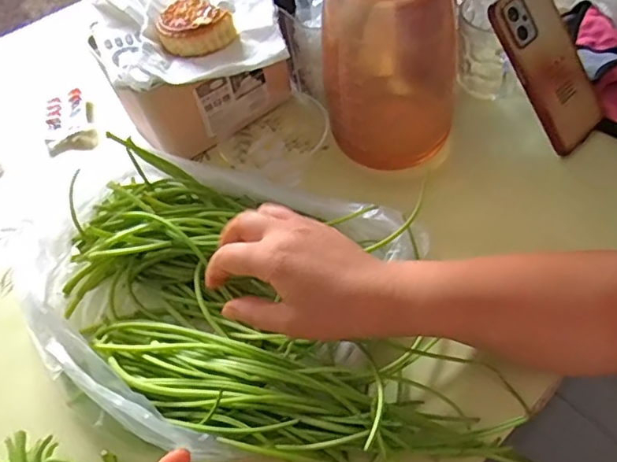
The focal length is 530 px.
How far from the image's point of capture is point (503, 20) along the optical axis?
467mm

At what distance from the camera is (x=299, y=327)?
0.351m

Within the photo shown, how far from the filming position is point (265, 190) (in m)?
0.497

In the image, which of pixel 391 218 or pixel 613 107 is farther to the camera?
pixel 613 107

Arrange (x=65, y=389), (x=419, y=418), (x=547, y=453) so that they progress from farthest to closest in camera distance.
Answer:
1. (x=547, y=453)
2. (x=65, y=389)
3. (x=419, y=418)

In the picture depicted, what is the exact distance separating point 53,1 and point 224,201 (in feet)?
2.844

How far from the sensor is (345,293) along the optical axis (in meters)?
0.341

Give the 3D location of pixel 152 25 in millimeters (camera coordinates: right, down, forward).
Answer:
(-142, -191, 524)

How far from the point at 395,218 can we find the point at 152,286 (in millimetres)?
219

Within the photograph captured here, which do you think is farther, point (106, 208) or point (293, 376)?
point (106, 208)

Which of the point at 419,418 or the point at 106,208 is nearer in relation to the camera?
the point at 419,418

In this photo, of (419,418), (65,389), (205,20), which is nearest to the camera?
(419,418)

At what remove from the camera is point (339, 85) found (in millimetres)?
466

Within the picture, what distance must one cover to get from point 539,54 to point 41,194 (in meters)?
0.507

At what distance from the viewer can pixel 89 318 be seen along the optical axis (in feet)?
1.585

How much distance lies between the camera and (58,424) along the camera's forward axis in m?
0.428

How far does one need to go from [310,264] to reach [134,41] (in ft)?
0.987

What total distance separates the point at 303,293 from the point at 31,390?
257 millimetres

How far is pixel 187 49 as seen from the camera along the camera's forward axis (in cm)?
50.3

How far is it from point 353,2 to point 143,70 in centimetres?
18.8

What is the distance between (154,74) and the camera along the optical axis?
1.574ft

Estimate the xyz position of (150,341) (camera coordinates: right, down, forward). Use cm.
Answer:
(-12.2, 8.8, 43.6)

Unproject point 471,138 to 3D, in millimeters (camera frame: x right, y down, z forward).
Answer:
(170, -97, 533)
